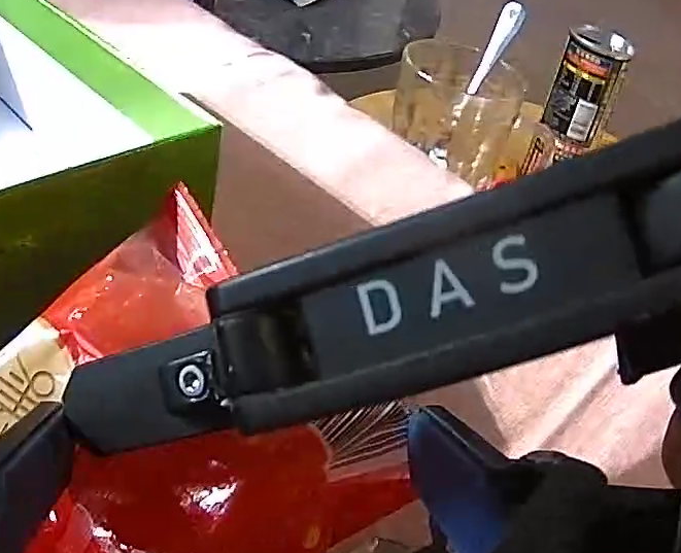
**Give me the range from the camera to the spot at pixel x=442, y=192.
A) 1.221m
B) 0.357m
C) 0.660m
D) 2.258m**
B

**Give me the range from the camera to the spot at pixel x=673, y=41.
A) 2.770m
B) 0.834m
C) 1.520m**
A

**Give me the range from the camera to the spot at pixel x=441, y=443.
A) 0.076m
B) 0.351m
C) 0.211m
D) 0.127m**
D

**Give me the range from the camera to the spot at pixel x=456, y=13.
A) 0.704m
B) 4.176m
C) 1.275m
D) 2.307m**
D

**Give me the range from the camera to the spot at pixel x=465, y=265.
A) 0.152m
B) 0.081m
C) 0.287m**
B

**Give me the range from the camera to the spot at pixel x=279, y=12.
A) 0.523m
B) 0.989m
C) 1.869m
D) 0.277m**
B

